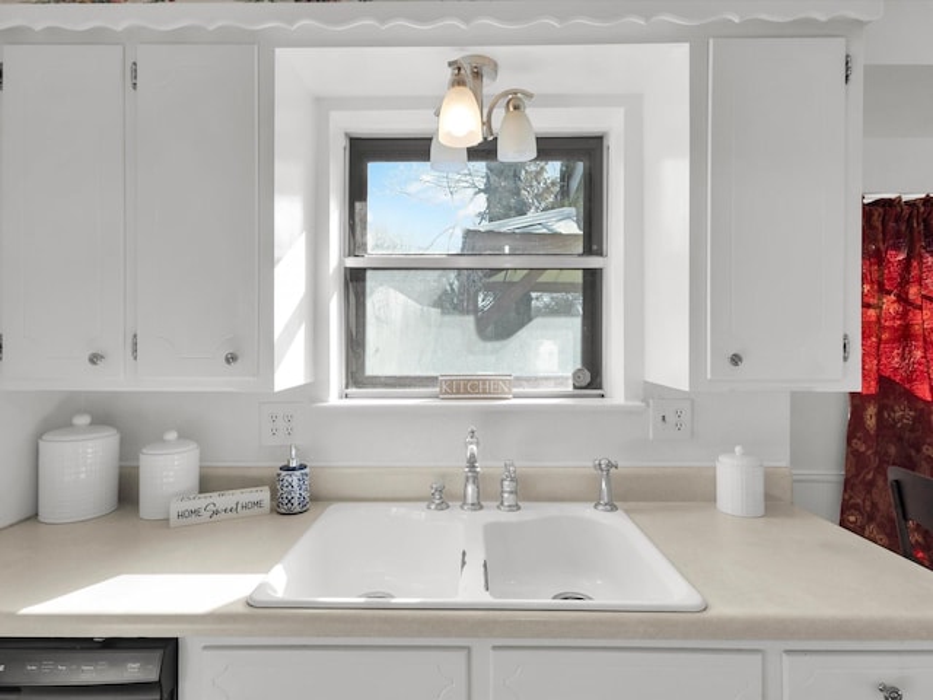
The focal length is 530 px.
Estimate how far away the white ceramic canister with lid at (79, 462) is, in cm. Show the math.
Edges: (78, 414), (78, 522)
Physical size: about 28.7 cm
Apparent size = 522 - 414 = 108 px
Depth = focal length * physical size / apparent size = 530 * 28.7 / 108 = 140.8 cm
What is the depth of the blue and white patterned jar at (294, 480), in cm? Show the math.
Edges: (292, 444), (292, 515)
Physical size: about 19.4 cm
Apparent size = 515 - 444 = 71 px
Depth = focal length * physical size / apparent size = 530 * 19.4 / 71 = 144.8 cm
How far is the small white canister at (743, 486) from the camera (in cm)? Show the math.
Edges: (740, 445), (740, 517)
Physical size: about 19.3 cm
Apparent size = 517 - 445 = 72 px
Depth = focal length * physical size / apparent size = 530 * 19.3 / 72 = 142.1 cm
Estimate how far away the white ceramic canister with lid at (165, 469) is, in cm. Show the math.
Edges: (168, 431), (168, 518)
Physical size: about 23.6 cm
Apparent size = 518 - 431 = 87 px
Depth = focal length * physical size / apparent size = 530 * 23.6 / 87 = 143.8 cm
